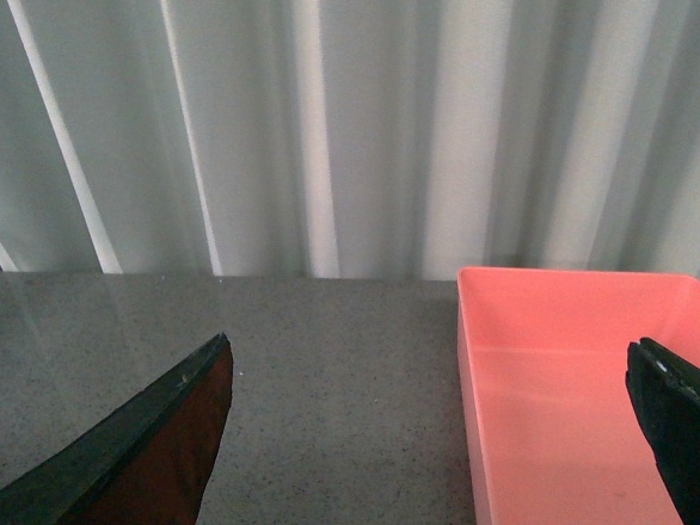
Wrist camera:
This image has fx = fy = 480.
Give me the in-plane correction for aiming the gripper at the pink bin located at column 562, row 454. [inches] No need to be exact. Write numbers in words.
six inches to the right; twelve inches down
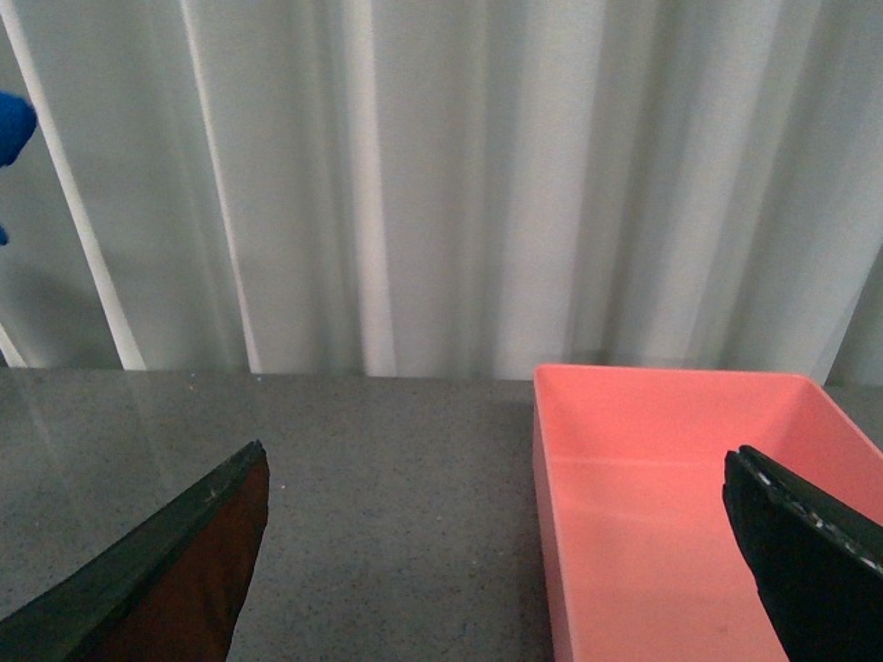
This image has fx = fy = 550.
Give me the in-plane correction for aiming the gripper at the pink bin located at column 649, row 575. [inches] No need to be exact. Write numbers in words.
six inches to the right; twelve inches down
